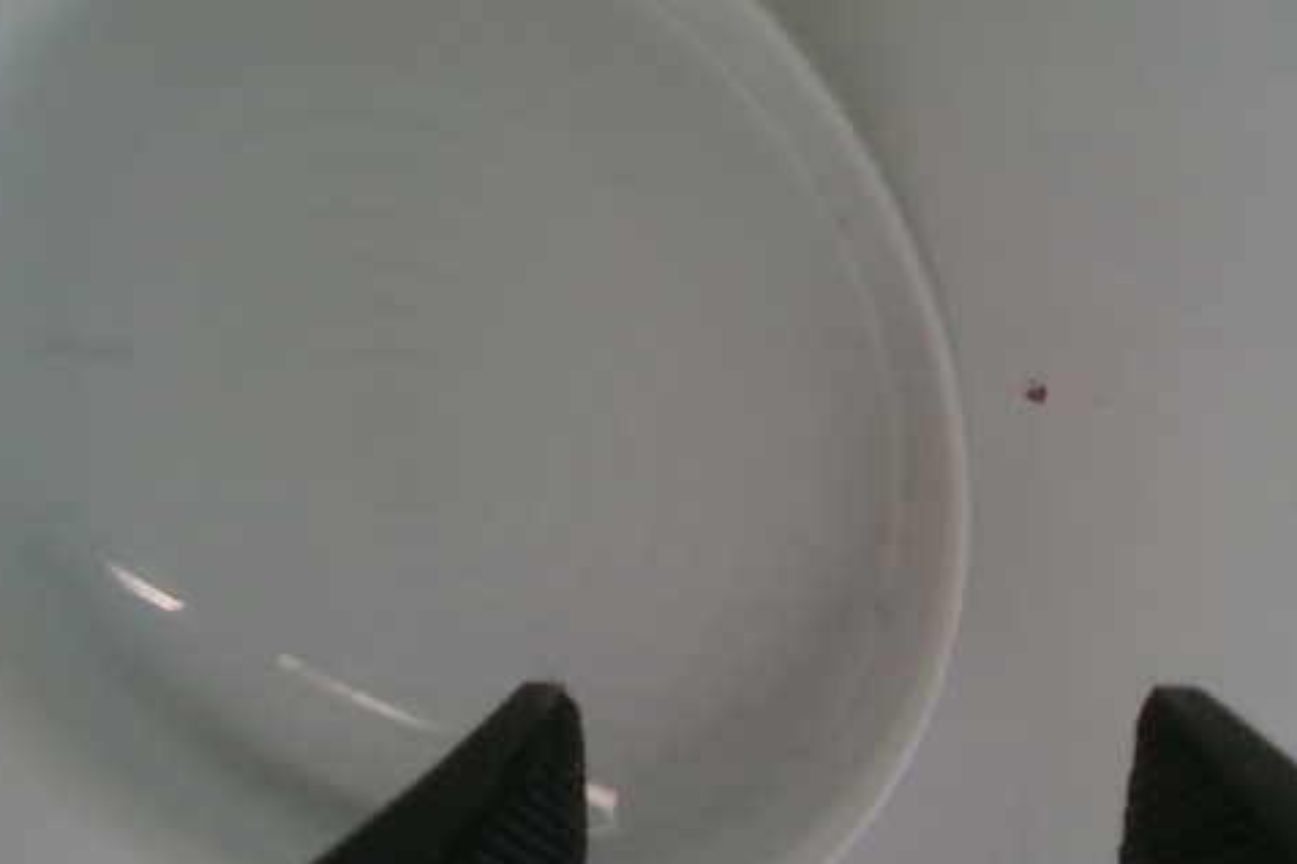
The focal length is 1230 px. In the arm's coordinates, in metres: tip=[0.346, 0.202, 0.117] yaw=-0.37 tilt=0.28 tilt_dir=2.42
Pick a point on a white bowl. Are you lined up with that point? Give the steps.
White bowl: pixel (440, 402)
Going straight down, the gripper lands at: (960, 526)
Error right in the image ≈ -0.084 m
Error up in the image ≈ 0.016 m
Image right, in the arm's axes = (cos(yaw), sin(yaw)) = (cos(-0.37), sin(-0.37)) = (0.932, -0.362)
Image up, in the arm's axes = (-sin(yaw), cos(yaw)) = (0.362, 0.932)
Move = error right × image right + error up × image up = -0.084 × (0.932, -0.362) + 0.016 × (0.362, 0.932) = (-0.072, 0.045) m
New position = tip + move = (0.346, 0.202) + (-0.072, 0.045) = (0.274, 0.247) m
Length of the move = √((-0.072)² + 0.045²) = 0.085 m
Lined up (within 0.02 m)? 0.085 ≥ 0.02, so no
